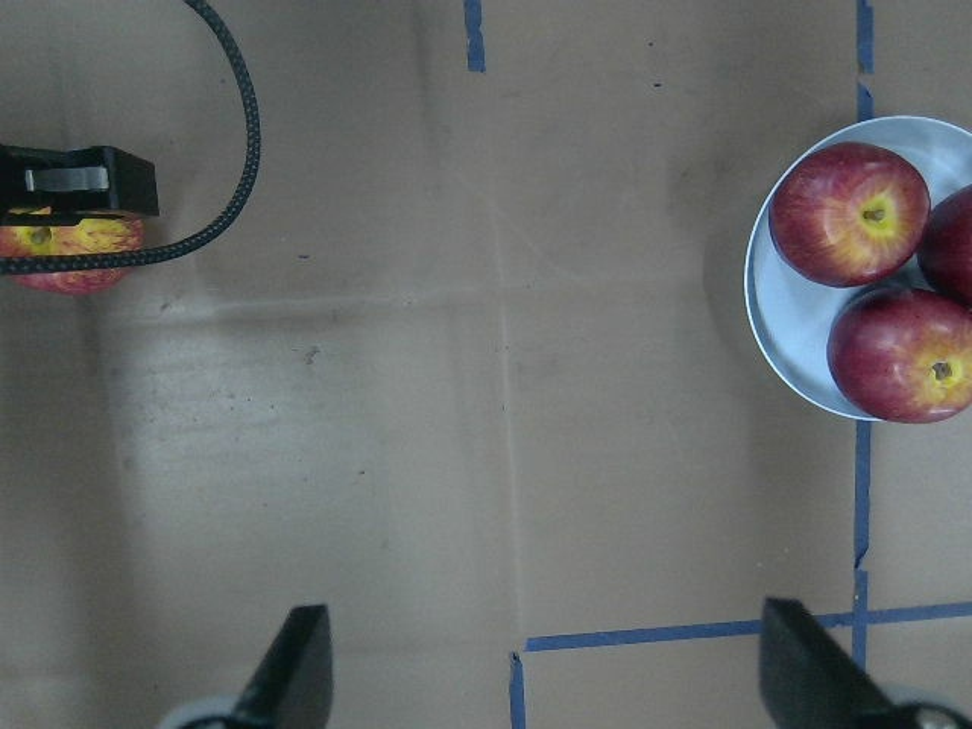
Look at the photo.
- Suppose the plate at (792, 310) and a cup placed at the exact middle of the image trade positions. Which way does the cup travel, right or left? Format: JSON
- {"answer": "right"}
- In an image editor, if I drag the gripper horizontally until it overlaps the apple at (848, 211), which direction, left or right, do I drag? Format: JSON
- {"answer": "right"}
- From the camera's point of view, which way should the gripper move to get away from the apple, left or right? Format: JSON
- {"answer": "left"}
